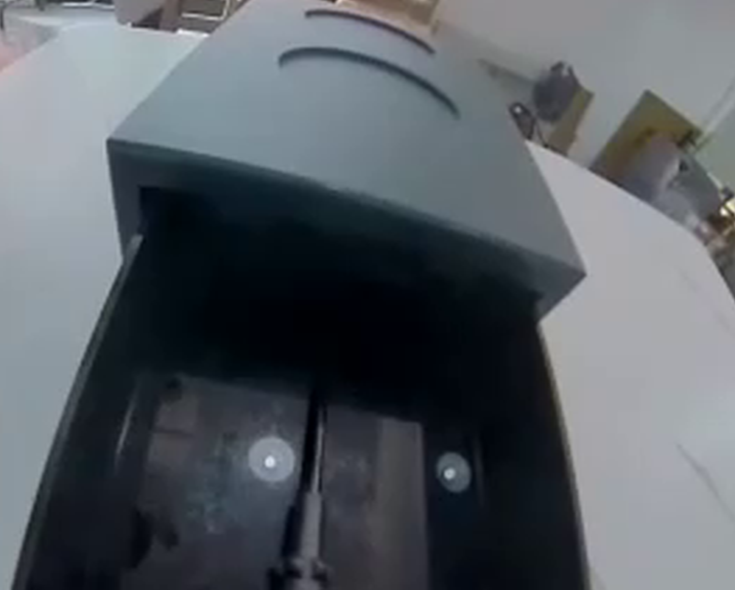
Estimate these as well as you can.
Query: Which would the camera see as farther away: point column 554, row 166 or point column 479, row 459?
Result: Point column 554, row 166
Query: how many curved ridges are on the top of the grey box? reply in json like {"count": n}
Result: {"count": 2}
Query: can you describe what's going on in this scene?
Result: a grey-green box sits on a white surface with a dark, open-topped compartment sticking out of its front. there's a thin dark rod-like shape and some pale round spots in the compartment. the background is blurry, with some clutter off to the right.
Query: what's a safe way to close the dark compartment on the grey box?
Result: push its front gently straight in
